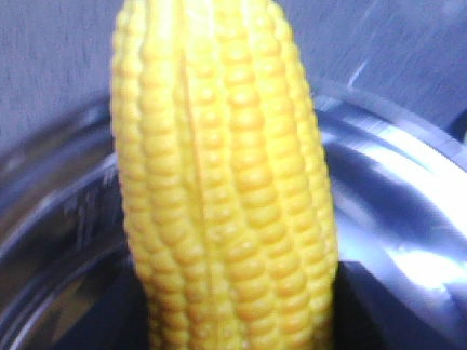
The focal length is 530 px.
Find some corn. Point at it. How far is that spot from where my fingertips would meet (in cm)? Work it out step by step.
Where the fingertips would meet: at (239, 299), depth ≈ 12.0 cm
Corn: at (223, 173), depth ≈ 9.9 cm
Forward = object depth − fingertip depth = 9.9 − 12.0 = -2.1 cm
Right of the fingertips ≈ -0.3 cm
Down from the fingertips ≈ -2.9 cm
Total distance = √(forward² + right² + down²) = √((-2.1)² + (-0.3)² + (-2.9)²) = 3.6 cm
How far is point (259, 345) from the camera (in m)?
0.09
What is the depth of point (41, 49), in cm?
36.0
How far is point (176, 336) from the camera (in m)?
0.10
